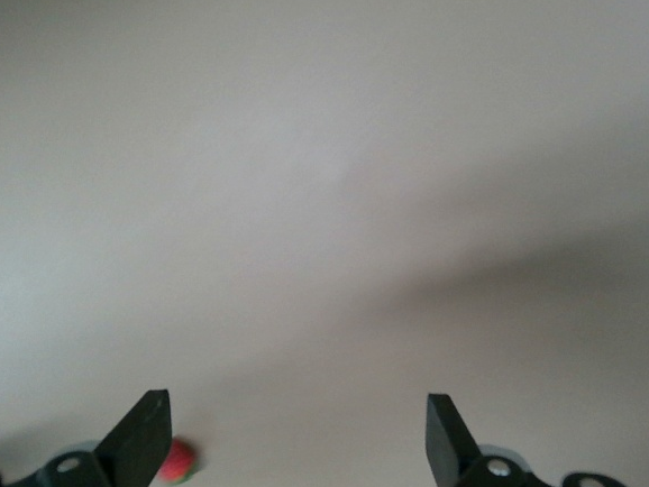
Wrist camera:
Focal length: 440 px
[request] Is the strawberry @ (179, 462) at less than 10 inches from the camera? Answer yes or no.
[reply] No.
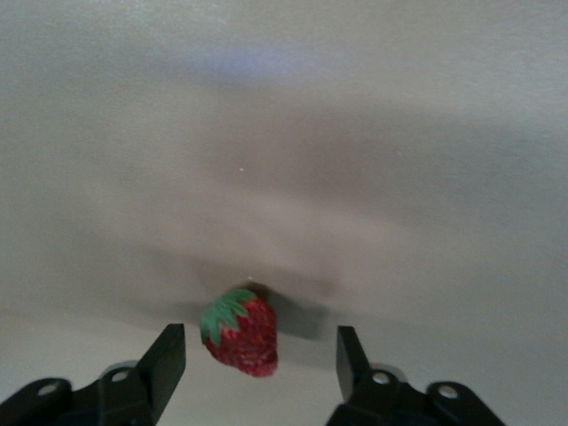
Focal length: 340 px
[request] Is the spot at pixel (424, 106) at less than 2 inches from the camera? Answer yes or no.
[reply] No.
